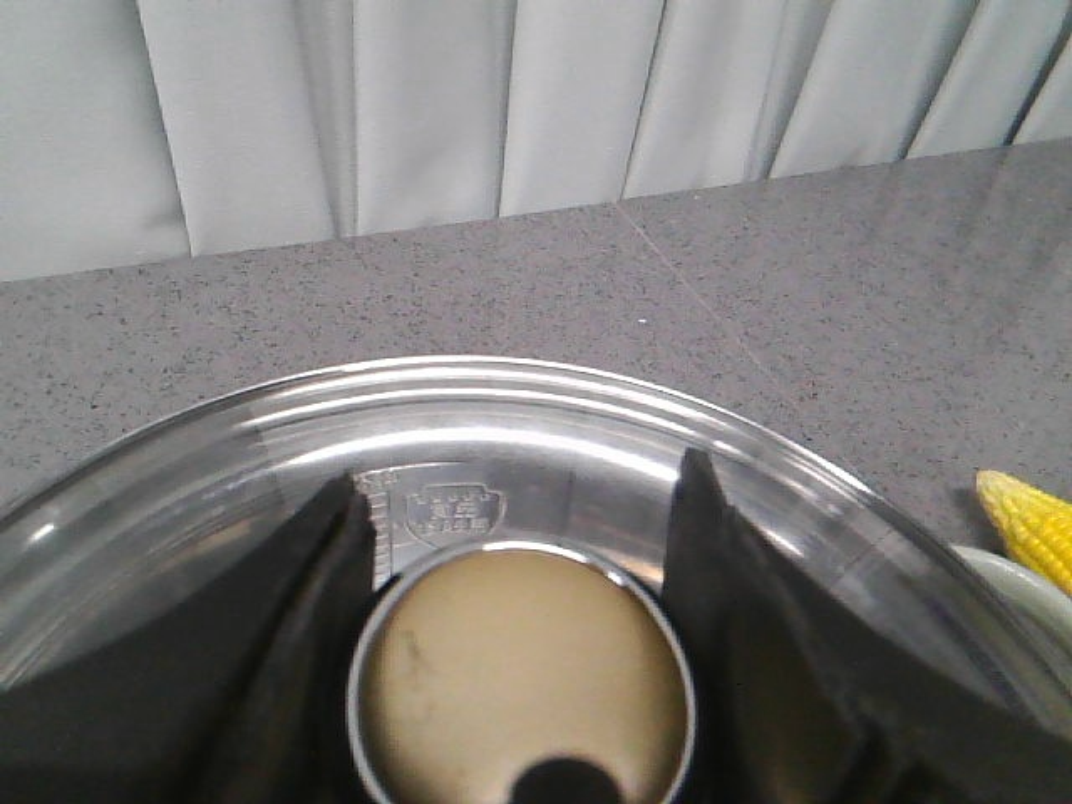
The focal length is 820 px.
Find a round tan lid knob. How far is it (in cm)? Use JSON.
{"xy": [521, 687], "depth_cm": 9.4}
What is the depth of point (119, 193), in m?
0.436
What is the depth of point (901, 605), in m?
0.182
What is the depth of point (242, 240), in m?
0.481
